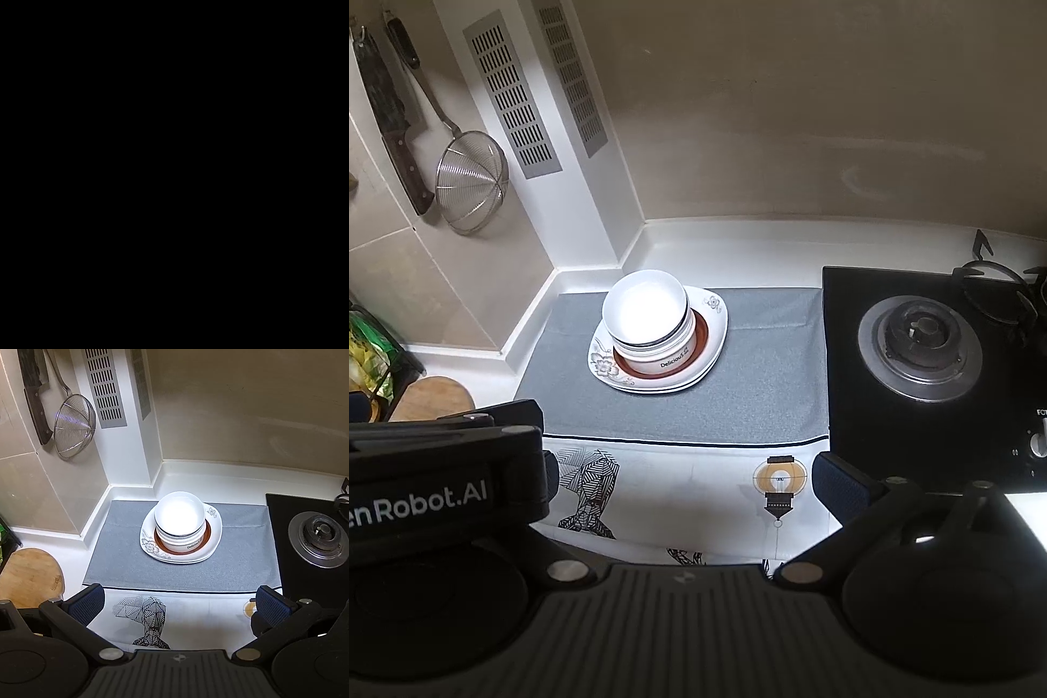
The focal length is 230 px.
Question: Could you figure out which of the strainer at (74, 426) and the round wooden board at (27, 575) is farther away?
Answer: round wooden board

Question: Give me the depth of the grey mat at (121, 560). Report lengths in millimeters.
Answer: 599

Question: Say how far the black gas hob at (320, 538) is from the grey mat at (121, 560). Report lengths in millimeters.
Answer: 535

Question: closest to cam between point (46, 390) and the black gas hob at (320, 538)?
Answer: point (46, 390)

Question: What's the length of the vector from point (272, 468) to the round wooden board at (27, 575) in millimeters?
Answer: 858

Question: From this vantage point, how far off is point (309, 506) in millimeters?
Answer: 663

Question: Looking at this photo, what's the depth of point (57, 406) in millimeters?
Answer: 425

